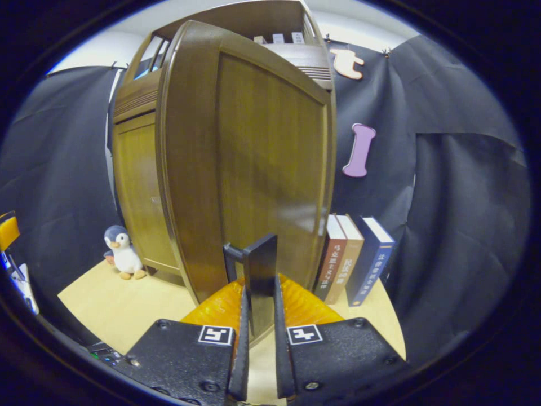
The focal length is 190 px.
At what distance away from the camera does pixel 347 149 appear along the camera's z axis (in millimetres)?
816

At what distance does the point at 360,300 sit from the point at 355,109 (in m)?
0.951

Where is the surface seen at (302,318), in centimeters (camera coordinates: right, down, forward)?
(1.8, 6.9, 7.6)

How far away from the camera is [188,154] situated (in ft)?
0.337

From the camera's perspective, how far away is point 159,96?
0.077 metres

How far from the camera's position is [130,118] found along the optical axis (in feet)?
1.040

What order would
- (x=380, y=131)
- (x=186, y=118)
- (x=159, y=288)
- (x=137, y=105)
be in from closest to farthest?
(x=186, y=118) < (x=137, y=105) < (x=159, y=288) < (x=380, y=131)

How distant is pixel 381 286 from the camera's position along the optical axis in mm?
514

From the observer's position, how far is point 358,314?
408 mm

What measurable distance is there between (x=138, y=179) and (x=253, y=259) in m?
0.437

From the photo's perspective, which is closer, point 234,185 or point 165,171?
point 165,171

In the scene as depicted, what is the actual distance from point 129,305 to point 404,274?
1.343m

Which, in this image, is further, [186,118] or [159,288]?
[159,288]

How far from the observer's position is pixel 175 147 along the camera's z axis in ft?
0.307

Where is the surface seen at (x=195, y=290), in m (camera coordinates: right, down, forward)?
(-0.062, 0.083, 0.125)

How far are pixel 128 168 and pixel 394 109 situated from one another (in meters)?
1.240

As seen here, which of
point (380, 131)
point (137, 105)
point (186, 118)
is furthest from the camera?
point (380, 131)

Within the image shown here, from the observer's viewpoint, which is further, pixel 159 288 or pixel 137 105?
pixel 159 288

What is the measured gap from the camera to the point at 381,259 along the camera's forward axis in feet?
1.197

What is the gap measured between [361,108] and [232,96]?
92.6cm

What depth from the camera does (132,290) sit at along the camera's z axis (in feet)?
1.458

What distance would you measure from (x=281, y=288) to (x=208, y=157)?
11.7cm

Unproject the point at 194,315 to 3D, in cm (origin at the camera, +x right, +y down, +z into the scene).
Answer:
(-4.2, 7.1, 7.5)
